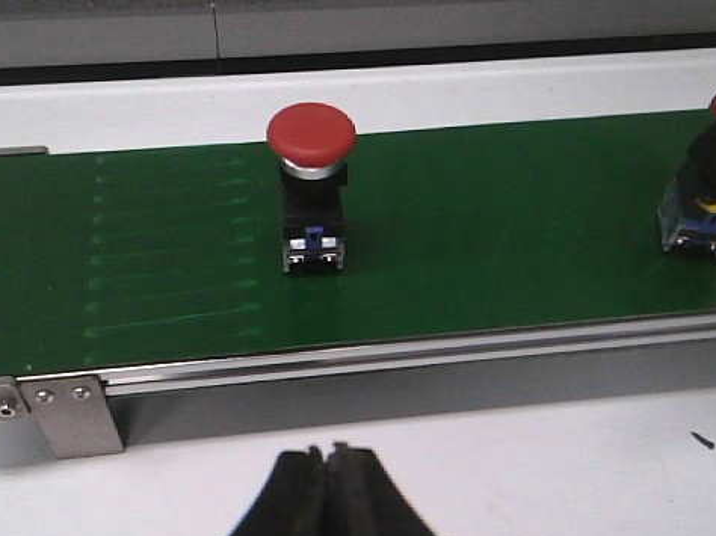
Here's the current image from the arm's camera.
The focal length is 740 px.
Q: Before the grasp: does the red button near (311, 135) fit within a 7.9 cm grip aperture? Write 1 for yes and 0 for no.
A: 1
